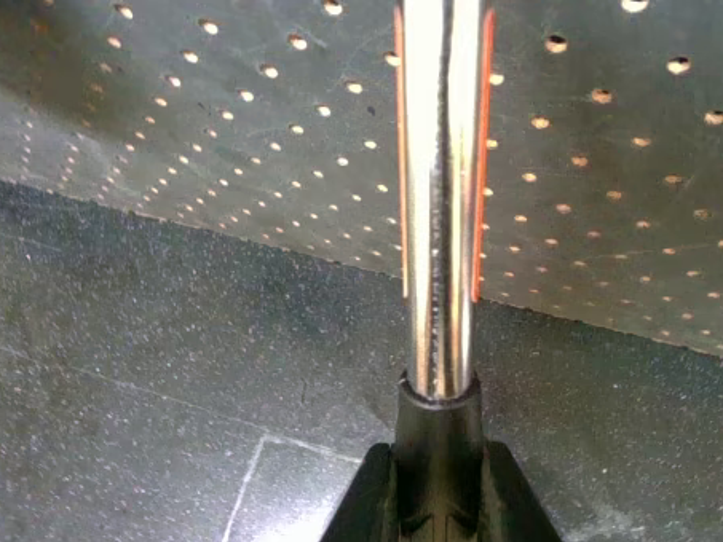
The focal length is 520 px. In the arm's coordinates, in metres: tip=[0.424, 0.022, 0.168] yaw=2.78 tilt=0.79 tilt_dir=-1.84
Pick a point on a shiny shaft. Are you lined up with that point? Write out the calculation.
Shiny shaft: pixel (439, 208)
Where the gripper would land, going straight down: (437, 452)
Gap right in the picture ~ 0.004 m
Gap up in the picture ~ 0.030 m
Picture right, in the arm's axes = (cos(yaw), sin(yaw)) = (cos(2.78), sin(2.78)) = (-0.935, 0.354)
Picture up, in the arm's axes = (-sin(yaw), cos(yaw)) = (-0.354, -0.935)
Move = gap right * picture right + gap up * picture up = 0.004 * (-0.935, 0.354) + 0.030 * (-0.354, -0.935) = (-0.014, -0.027) m
New position = tip + move = (0.424, 0.022) + (-0.014, -0.027) = (0.410, -0.005) m
Length of the move = sqrt((-0.014)**2 + (-0.027)**2) = 0.030 m
Lined up (within 0.02 m)? 0.030 >= 0.02, so no
